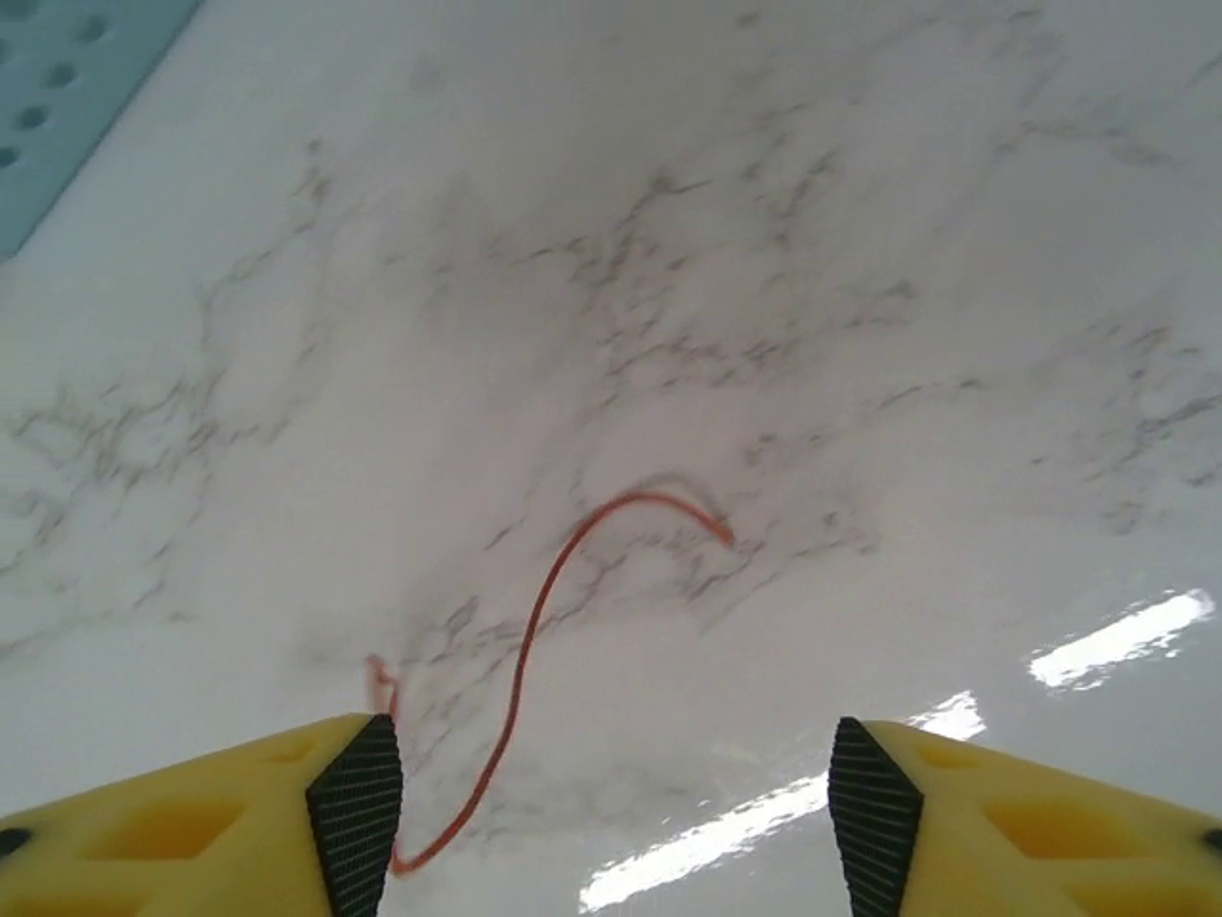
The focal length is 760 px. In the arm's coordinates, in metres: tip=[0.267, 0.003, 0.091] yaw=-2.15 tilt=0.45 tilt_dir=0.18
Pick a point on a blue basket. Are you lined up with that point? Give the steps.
Blue basket: at (79, 58)
Spot straight below the gripper: (734, 574)
Gap right in the picture: about -0.156 m
Gap up in the picture: about 0.121 m
Picture right, in the arm's axes = (cos(yaw), sin(yaw)) = (cos(-2.15), sin(-2.15)) = (-0.547, -0.837)
Picture up, in the arm's axes = (-sin(yaw), cos(yaw)) = (0.837, -0.547)
Move = gap right * picture right + gap up * picture up = -0.156 * (-0.547, -0.837) + 0.121 * (0.837, -0.547) = (0.187, 0.064) m
New position = tip + move = (0.267, 0.003) + (0.187, 0.064) = (0.454, 0.067) m
Distance to move = sqrt(0.187^2 + 0.064^2) = 0.198 m
Lined up (within 0.02 m)? 0.198 >= 0.02, so no
